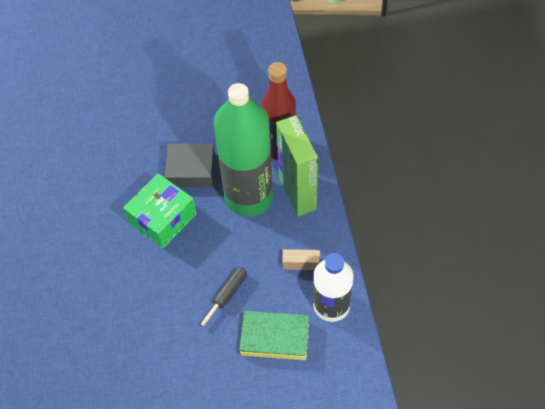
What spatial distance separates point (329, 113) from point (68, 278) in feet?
3.998

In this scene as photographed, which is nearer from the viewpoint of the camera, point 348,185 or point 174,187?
point 174,187

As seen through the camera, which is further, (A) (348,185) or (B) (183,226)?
(A) (348,185)

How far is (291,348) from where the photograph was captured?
1.482 metres

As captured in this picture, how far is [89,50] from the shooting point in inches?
72.50

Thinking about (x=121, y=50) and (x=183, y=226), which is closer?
(x=183, y=226)

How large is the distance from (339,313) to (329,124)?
1168 mm

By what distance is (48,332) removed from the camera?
5.035ft

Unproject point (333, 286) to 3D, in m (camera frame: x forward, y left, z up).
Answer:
(1.426, -0.095, -0.129)

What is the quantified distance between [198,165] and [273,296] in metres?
0.281

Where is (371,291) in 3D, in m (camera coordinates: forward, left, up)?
(2.332, -0.254, -0.223)

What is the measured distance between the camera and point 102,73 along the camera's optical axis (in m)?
1.811

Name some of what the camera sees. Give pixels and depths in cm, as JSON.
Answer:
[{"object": "box", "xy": [190, 165], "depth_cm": 165.3}, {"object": "block", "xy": [301, 259], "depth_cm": 155.5}]

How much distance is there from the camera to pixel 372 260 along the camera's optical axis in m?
2.377

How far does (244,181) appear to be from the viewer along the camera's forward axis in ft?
5.029

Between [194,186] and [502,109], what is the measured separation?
125.9 cm

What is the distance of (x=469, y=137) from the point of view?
8.404 ft

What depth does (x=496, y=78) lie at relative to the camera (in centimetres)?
266.3
